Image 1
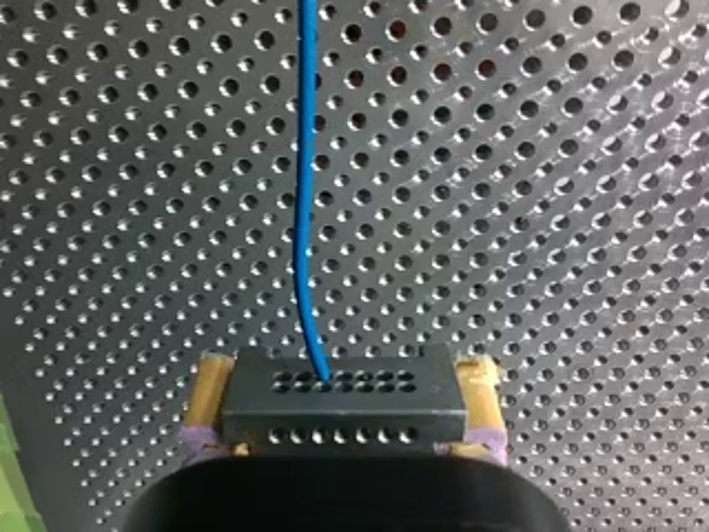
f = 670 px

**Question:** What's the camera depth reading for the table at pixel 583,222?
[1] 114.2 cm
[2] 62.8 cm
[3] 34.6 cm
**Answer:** [3]

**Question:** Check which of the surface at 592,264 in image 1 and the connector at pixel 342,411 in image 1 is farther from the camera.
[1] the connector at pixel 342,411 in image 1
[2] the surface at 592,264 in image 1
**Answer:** [2]

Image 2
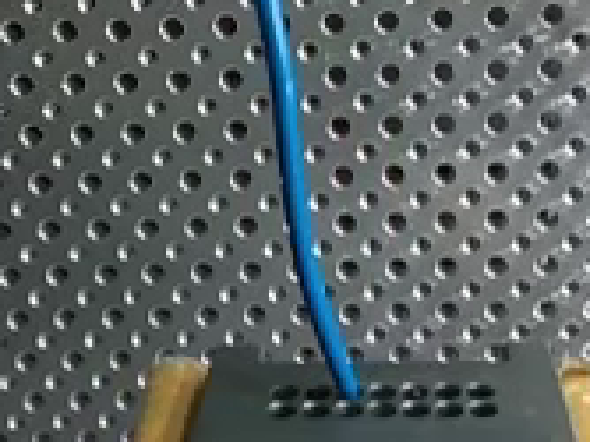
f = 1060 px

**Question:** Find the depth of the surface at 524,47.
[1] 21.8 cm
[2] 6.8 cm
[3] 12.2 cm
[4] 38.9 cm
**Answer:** [4]

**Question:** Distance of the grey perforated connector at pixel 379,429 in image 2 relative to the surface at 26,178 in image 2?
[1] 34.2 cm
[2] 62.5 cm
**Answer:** [1]

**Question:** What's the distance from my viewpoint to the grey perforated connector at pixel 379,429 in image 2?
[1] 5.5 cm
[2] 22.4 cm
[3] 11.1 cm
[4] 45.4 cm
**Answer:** [3]

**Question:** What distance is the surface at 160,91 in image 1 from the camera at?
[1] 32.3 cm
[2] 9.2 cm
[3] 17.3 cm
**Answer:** [1]

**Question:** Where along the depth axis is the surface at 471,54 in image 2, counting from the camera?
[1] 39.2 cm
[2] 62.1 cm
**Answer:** [1]

